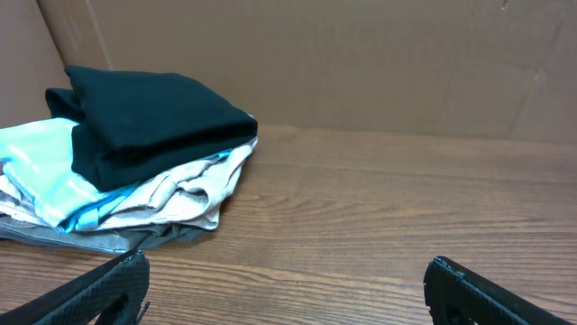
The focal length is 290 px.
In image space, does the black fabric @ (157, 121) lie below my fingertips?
no
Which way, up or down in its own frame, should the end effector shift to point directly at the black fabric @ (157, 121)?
down
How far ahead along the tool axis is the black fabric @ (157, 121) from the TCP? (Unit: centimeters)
25.0
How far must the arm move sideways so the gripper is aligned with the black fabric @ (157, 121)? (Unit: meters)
left by 0.152
